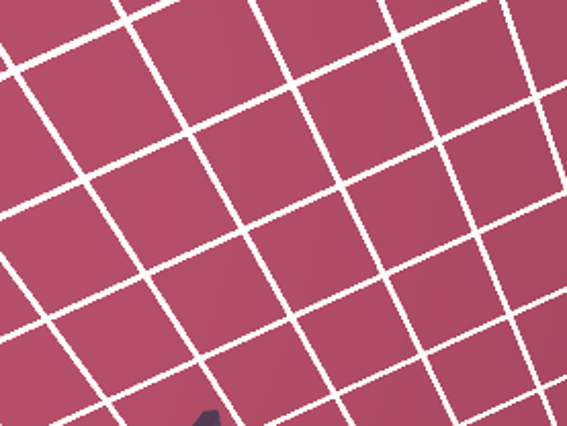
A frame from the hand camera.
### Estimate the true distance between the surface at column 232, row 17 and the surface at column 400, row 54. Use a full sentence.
The 3D distance between the surface at column 232, row 17 and the surface at column 400, row 54 comes to 5.1 centimetres.

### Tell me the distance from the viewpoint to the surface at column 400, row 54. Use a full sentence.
Seen from the camera, the surface at column 400, row 54 lies at a depth of 20.9 centimetres.

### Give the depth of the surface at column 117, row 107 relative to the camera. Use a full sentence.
In this image, the depth of the surface at column 117, row 107 is roughly 21.7 centimetres.

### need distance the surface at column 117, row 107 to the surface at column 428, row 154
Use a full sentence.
The direct distance between the surface at column 117, row 107 and the surface at column 428, row 154 works out to 9.6 centimetres.

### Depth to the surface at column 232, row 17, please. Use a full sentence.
The surface at column 232, row 17 appears at a camera distance of 20.9 centimetres.

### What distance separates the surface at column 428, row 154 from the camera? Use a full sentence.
From the lens, the surface at column 428, row 154 is about 21.8 centimetres away.

